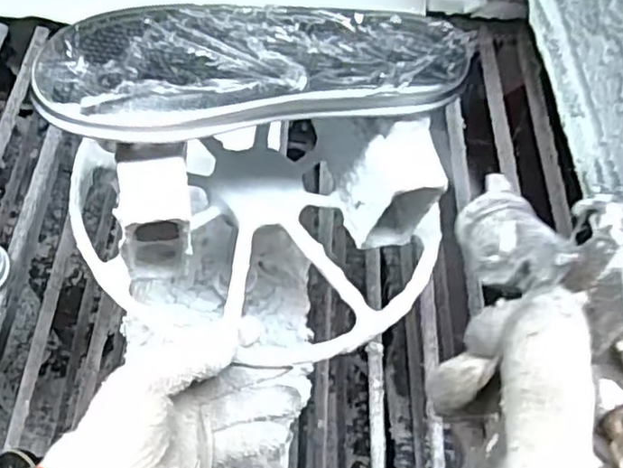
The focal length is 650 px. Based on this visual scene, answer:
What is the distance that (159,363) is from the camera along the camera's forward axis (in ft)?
1.253

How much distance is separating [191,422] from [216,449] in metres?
0.032

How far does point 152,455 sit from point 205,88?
0.216m

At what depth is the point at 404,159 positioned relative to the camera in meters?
0.442

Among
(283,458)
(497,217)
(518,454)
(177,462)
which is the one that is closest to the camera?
(518,454)

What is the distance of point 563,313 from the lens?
0.230m

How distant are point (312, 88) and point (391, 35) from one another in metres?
0.077

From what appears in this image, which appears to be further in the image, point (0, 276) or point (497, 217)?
point (0, 276)

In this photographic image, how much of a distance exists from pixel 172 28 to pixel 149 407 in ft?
0.767

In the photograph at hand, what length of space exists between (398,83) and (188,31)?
0.135 metres

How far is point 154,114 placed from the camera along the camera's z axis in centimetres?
37.2

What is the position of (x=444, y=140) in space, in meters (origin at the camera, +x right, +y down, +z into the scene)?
(0.196, -0.142, 1.051)

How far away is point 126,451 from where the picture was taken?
13.81 inches

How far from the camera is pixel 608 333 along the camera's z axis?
236 millimetres

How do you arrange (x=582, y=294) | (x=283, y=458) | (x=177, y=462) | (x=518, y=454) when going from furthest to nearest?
(x=283, y=458) → (x=177, y=462) → (x=582, y=294) → (x=518, y=454)

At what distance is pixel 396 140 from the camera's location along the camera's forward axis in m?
0.444

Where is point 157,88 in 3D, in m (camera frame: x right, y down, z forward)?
(-0.091, -0.085, 0.373)

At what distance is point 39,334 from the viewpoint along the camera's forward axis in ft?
2.295

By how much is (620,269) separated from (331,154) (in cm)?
29.4

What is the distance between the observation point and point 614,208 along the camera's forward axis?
10.05 inches

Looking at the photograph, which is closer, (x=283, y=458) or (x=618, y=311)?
(x=618, y=311)

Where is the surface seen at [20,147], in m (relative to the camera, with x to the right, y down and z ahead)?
(-0.610, -0.181, 1.289)
